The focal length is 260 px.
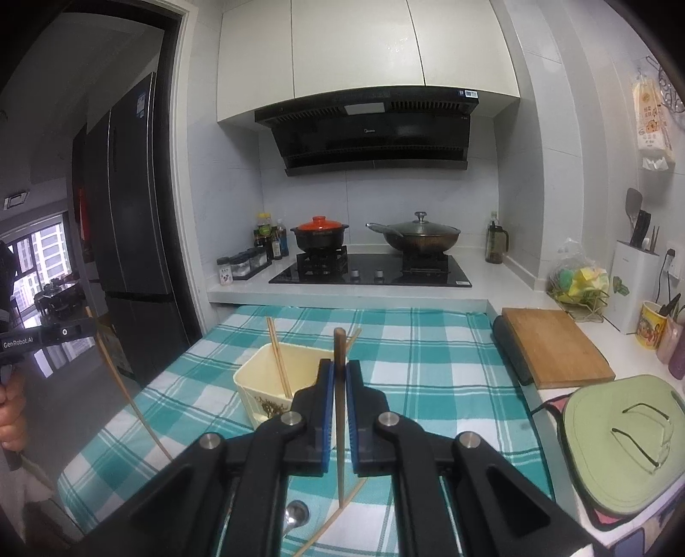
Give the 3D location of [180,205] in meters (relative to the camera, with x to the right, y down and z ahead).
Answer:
(-0.562, -0.324, 0.778)

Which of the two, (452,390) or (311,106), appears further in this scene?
(311,106)

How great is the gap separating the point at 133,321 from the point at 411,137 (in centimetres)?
166.8

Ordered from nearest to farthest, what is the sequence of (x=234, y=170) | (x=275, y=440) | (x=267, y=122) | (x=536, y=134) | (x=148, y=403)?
(x=275, y=440), (x=148, y=403), (x=536, y=134), (x=267, y=122), (x=234, y=170)

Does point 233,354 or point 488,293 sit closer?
point 233,354

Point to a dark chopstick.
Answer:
(341, 411)

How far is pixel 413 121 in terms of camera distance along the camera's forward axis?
0.874 meters

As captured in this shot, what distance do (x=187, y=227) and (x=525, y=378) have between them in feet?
3.556

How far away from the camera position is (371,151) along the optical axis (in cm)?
104.7

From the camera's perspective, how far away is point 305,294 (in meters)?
0.860

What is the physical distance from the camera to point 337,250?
1099mm

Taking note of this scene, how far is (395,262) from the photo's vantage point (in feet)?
3.682

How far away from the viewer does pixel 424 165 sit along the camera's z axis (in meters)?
1.099

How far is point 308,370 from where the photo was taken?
44.7cm

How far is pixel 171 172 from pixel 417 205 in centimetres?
108.5

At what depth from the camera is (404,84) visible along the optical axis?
2.236ft

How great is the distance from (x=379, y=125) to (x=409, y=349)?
89.5 centimetres

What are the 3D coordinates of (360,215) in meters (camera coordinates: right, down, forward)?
(0.112, -0.404, 1.277)
